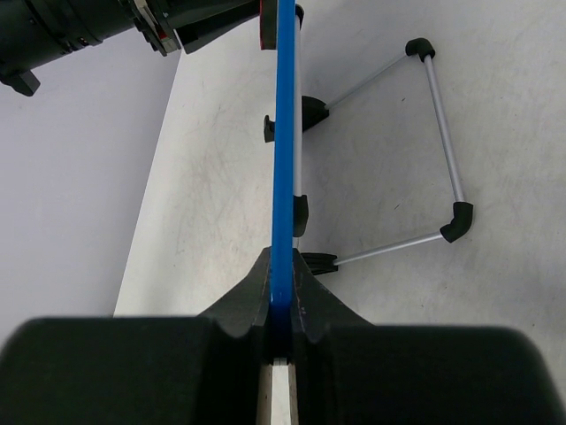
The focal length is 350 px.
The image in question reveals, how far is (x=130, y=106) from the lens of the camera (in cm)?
73.8

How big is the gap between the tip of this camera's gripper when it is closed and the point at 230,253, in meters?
0.28

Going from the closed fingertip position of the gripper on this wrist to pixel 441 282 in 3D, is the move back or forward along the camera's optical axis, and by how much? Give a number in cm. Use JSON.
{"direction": "forward", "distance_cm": 6.4}

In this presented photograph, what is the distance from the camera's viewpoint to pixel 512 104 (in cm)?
20.1

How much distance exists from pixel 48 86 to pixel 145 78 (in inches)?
7.23

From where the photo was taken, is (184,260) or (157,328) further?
(184,260)

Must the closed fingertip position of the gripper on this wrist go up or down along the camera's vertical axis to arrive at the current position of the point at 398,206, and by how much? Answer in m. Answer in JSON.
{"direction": "up", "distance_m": 0.025}

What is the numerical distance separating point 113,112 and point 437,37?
67.3cm

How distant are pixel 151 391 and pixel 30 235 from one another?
31.83 inches

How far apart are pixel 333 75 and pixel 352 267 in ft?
0.61

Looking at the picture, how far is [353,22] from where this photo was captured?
1.066 feet

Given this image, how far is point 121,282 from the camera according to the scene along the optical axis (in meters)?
0.75

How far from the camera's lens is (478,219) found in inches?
8.00

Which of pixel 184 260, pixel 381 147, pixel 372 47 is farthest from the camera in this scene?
pixel 184 260

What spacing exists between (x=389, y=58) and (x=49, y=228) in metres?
0.71

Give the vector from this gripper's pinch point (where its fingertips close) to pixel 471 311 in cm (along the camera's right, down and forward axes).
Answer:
(10.9, 3.6, 4.7)

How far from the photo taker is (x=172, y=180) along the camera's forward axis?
61.9cm

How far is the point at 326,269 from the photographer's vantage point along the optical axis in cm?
27.7

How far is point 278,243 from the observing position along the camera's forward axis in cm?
9.3

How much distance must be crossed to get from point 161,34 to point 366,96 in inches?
6.60

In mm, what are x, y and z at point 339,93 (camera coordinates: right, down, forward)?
(51, -115, 320)

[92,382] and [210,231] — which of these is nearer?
[92,382]

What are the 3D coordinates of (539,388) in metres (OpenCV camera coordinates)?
(0.022, 0.015, 0.030)

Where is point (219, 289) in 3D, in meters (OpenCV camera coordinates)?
(-0.079, 0.088, 0.420)

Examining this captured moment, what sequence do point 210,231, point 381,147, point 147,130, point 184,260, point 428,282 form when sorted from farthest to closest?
point 147,130, point 184,260, point 210,231, point 381,147, point 428,282

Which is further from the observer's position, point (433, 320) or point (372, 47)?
point (372, 47)

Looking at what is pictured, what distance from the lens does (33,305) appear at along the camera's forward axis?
700mm
